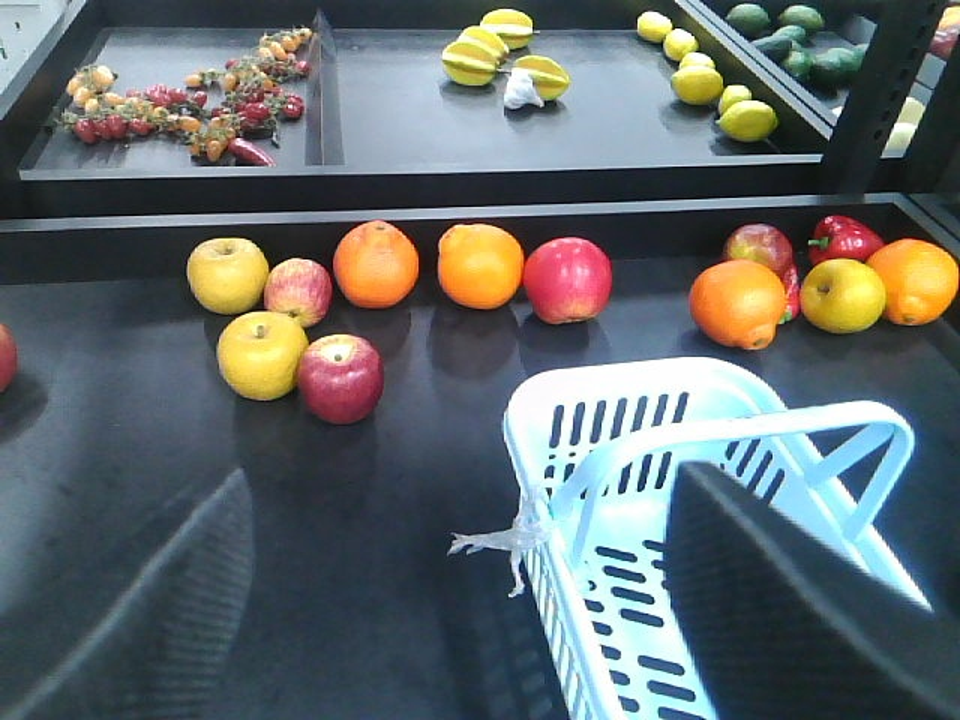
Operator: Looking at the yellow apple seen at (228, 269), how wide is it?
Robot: 7.6 centimetres.
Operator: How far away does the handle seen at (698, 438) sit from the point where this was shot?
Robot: 36.7 centimetres.
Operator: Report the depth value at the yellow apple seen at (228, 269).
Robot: 74.8 centimetres.
